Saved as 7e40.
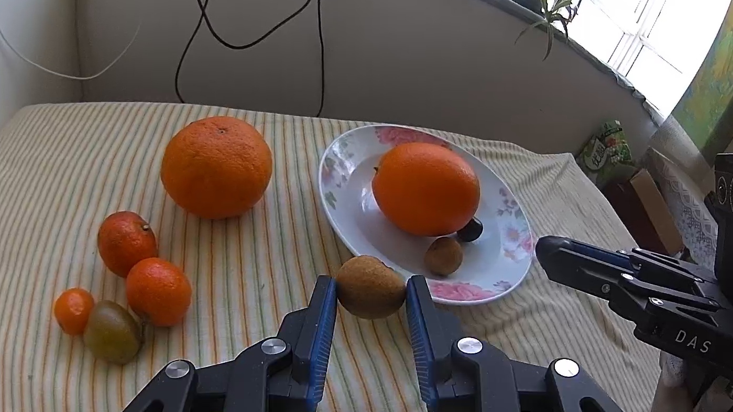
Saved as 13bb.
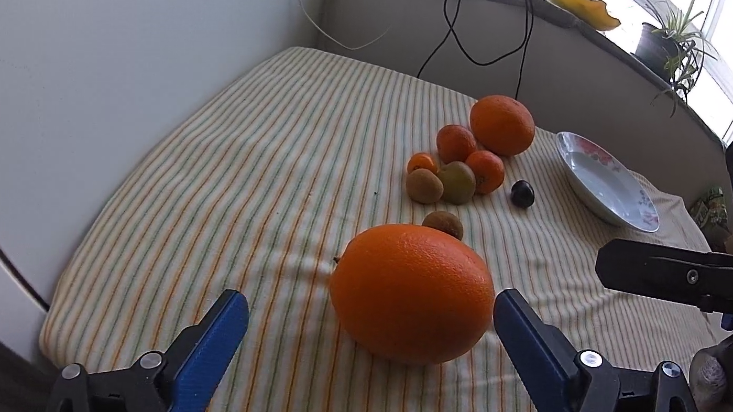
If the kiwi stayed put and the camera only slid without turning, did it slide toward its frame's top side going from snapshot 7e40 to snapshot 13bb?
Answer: no
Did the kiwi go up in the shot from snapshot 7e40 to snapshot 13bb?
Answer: yes
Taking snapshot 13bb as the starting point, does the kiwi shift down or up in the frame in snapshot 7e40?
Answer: down
